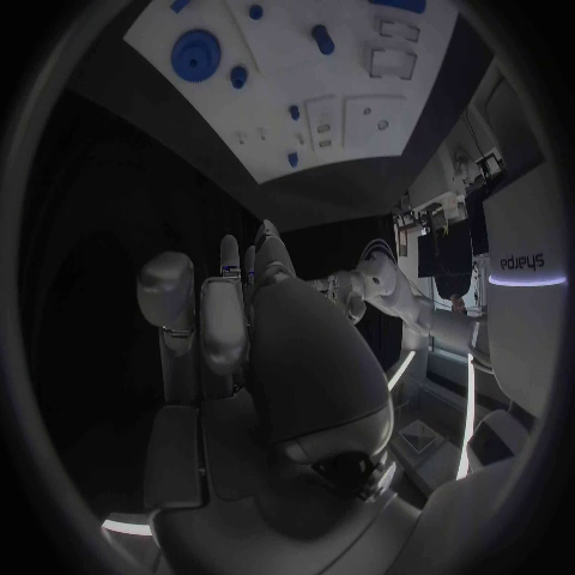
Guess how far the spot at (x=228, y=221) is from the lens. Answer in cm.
About 76.9cm
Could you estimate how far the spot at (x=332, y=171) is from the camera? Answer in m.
About 0.385m
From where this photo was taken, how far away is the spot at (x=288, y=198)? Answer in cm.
About 51.0cm
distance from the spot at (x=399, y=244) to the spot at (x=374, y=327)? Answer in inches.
About 66.9in
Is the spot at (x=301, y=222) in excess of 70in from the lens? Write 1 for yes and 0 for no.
0
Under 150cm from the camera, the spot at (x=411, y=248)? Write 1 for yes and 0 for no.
0
